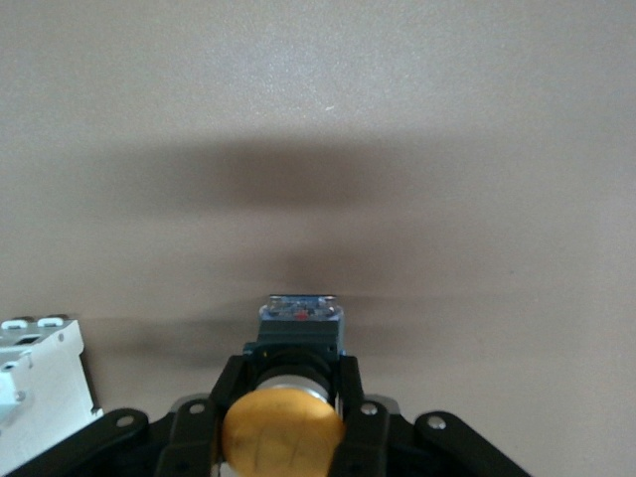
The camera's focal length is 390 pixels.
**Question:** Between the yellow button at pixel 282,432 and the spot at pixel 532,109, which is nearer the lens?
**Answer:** That's the yellow button at pixel 282,432.

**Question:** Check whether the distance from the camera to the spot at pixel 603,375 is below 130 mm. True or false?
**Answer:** False.

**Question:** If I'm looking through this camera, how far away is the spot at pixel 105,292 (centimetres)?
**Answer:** Estimated at 18.1 cm.

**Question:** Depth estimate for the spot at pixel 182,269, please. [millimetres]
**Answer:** I'd say 178 mm.

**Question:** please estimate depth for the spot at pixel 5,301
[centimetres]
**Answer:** It's 18.1 cm away.

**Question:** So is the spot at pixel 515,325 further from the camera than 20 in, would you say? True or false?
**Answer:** False.

